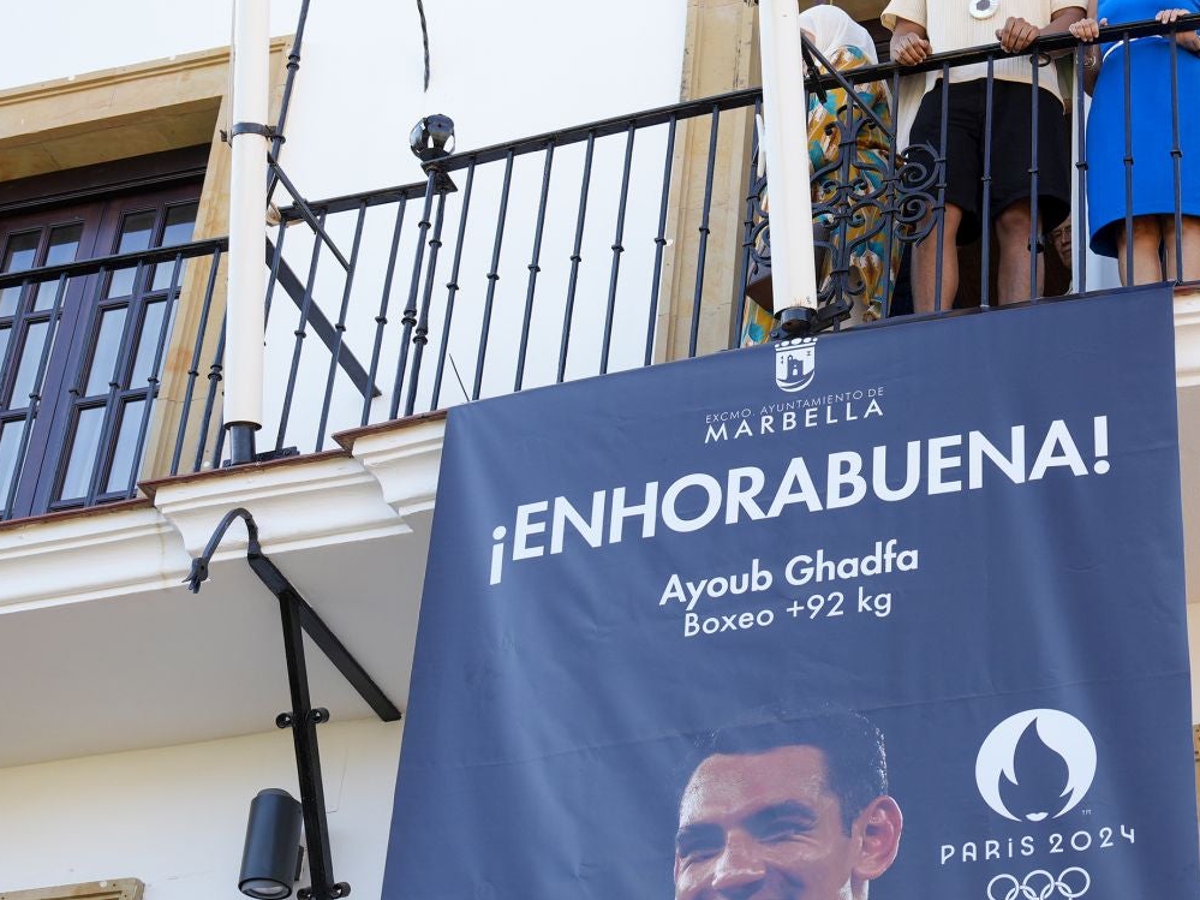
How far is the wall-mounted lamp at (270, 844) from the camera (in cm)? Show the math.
Edge pixels: (282, 789), (264, 899)
Actual span ≈ 29.0 cm
Span in the image = √((282 - 264)² + (899 - 789)²) = 111 px
Focal length ≈ 2670 px
Depth = focal length · actual span / span in the image = 2670 · 29.0 / 111 = 697.6 cm
